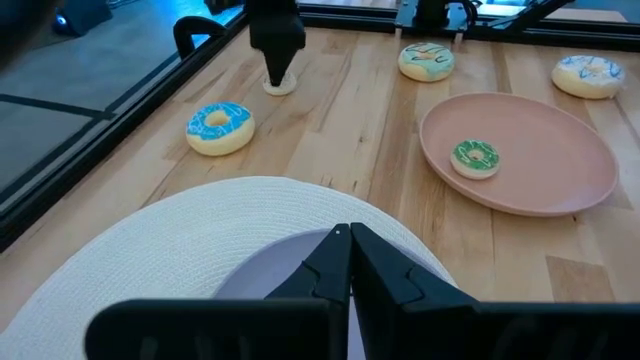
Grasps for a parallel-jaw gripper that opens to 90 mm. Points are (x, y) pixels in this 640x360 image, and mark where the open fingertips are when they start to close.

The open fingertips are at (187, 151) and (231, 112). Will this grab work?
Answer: Yes

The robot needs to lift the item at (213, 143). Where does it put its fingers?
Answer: [[186, 144], [257, 125]]

